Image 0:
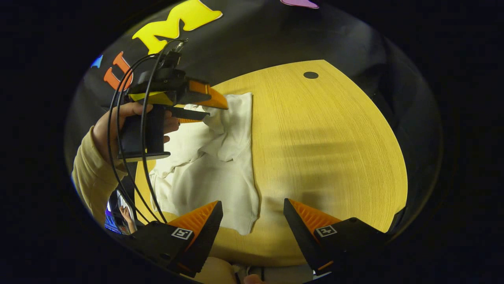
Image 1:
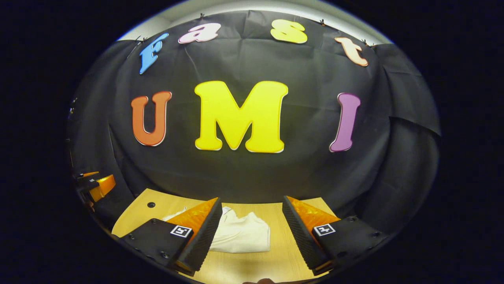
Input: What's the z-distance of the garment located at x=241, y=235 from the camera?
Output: roughly 15.9 in
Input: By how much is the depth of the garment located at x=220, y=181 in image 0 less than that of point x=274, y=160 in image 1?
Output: 10.5 in
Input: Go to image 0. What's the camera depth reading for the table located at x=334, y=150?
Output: roughly 9.3 in
